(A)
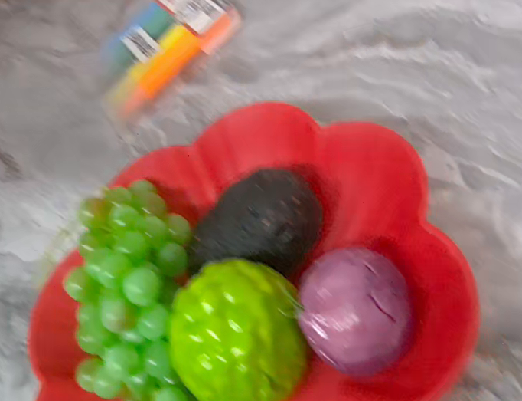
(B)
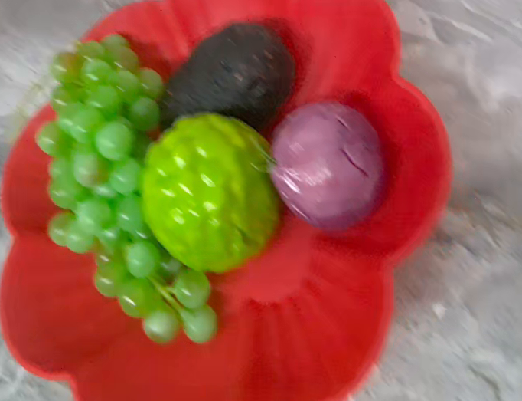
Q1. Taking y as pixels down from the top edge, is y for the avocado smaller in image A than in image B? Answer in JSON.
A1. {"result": "no"}

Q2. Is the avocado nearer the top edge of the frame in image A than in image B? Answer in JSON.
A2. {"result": "no"}

